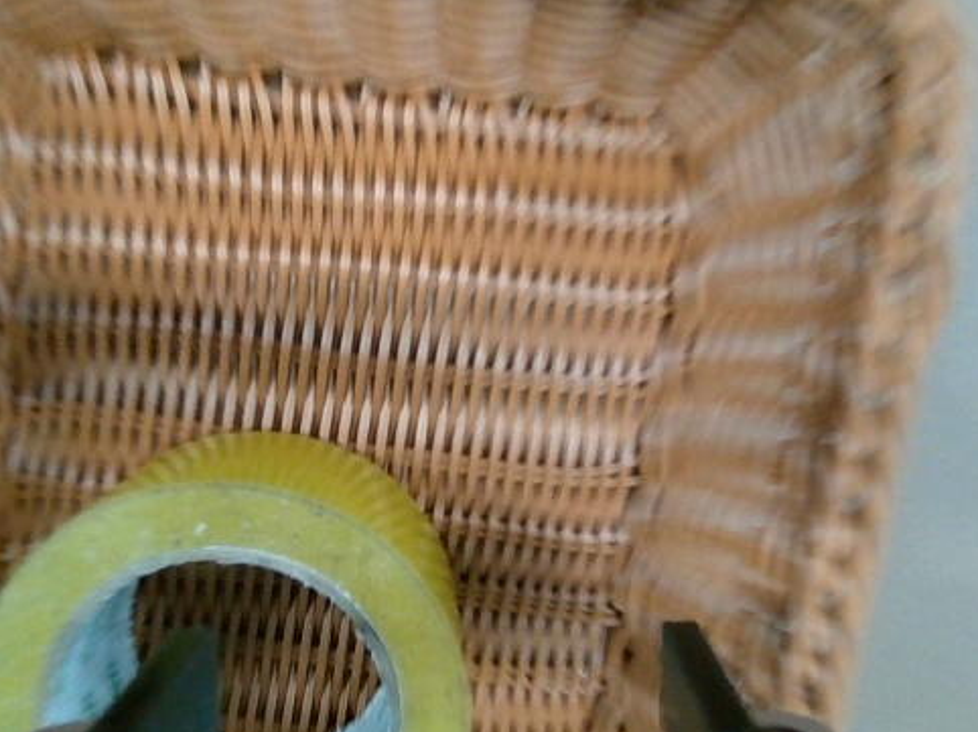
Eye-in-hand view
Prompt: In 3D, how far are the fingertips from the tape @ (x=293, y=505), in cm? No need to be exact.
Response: 4

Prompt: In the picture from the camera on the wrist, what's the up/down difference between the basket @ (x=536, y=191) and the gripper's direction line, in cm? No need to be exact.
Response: 10 up

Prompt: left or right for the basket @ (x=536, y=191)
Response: right

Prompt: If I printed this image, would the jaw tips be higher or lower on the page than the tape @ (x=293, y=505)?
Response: lower

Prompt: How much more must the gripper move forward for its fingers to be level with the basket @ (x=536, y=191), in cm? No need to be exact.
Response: 6

